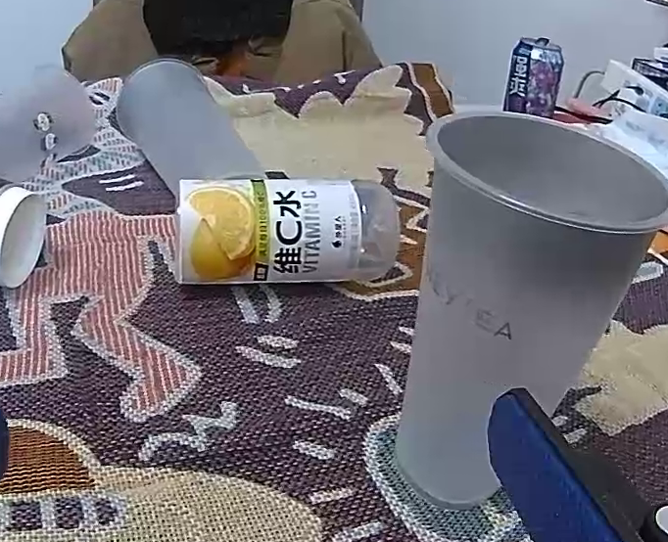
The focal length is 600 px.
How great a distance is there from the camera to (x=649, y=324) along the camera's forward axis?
377 millimetres

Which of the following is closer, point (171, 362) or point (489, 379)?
point (489, 379)

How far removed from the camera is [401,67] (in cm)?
70.0

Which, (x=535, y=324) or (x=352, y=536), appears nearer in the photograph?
(x=535, y=324)

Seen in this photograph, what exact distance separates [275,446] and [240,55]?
0.935 meters

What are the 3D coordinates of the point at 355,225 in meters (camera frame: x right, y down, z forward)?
(0.012, -0.026, 0.346)

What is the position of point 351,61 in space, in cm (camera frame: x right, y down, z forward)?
(3.6, -36.0, 99.7)

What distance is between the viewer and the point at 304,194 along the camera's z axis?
0.345 m

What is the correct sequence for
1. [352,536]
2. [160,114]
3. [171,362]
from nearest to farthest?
[352,536]
[171,362]
[160,114]

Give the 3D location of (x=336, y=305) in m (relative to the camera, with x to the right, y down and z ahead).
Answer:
(0.002, 0.021, 0.360)

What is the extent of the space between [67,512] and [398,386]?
17.3 cm

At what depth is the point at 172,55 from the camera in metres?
1.060

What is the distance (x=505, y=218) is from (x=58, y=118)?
40.5 cm

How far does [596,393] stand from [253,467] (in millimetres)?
195

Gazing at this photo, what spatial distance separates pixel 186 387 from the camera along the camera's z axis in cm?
28.8

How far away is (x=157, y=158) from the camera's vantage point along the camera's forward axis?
1.475 feet

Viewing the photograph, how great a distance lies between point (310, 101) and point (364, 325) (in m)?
0.352

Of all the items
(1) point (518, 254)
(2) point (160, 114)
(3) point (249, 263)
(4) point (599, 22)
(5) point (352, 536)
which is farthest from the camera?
(4) point (599, 22)

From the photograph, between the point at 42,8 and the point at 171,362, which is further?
the point at 42,8

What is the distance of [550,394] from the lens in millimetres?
203

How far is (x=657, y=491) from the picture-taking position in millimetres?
259

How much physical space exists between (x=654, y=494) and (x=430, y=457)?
132 mm

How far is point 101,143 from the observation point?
1.723ft
